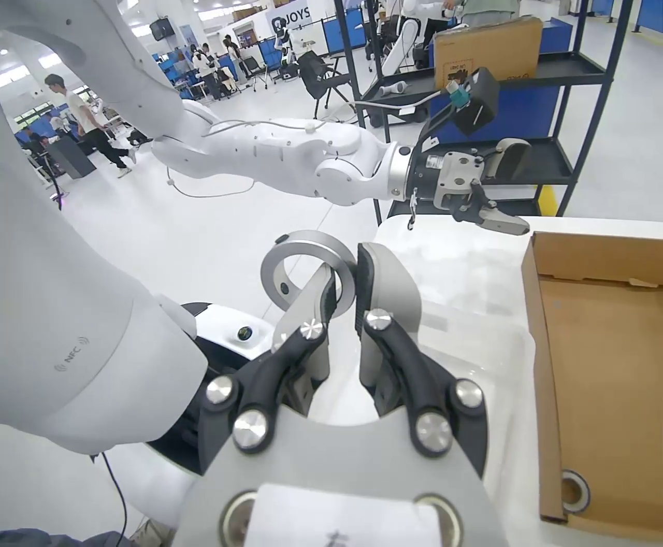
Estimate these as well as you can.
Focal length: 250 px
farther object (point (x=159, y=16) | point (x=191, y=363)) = point (x=159, y=16)
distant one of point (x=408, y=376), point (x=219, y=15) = point (x=219, y=15)
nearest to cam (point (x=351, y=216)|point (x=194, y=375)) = point (x=194, y=375)
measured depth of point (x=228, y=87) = 15.0 feet
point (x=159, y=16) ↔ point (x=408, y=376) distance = 22.5 feet
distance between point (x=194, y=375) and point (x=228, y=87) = 19.0 feet
